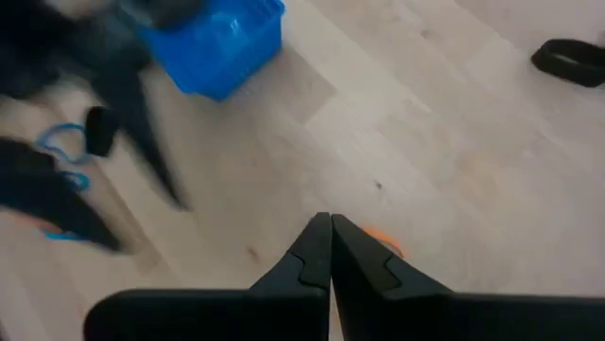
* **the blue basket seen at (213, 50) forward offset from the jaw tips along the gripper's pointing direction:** 182mm
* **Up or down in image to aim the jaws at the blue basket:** up
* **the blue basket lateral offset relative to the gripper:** 87mm left
